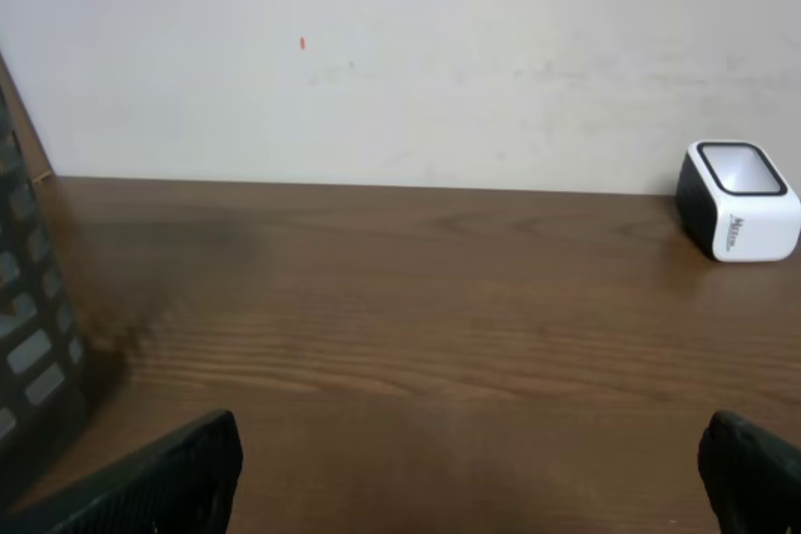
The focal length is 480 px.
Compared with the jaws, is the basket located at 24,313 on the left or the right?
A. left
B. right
A
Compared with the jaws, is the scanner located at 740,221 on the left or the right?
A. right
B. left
A
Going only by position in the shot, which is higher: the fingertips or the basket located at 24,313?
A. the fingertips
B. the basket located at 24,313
B
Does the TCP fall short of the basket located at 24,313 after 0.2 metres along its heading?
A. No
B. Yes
A
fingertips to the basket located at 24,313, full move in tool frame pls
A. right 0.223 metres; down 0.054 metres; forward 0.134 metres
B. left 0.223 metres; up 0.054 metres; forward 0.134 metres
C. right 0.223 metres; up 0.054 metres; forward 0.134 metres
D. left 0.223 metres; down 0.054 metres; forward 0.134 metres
D
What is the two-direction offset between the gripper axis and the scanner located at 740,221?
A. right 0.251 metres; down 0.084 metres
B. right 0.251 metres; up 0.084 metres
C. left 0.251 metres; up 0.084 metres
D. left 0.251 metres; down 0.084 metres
A
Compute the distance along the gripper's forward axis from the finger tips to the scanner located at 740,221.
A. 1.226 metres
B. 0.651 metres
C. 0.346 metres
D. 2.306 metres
C
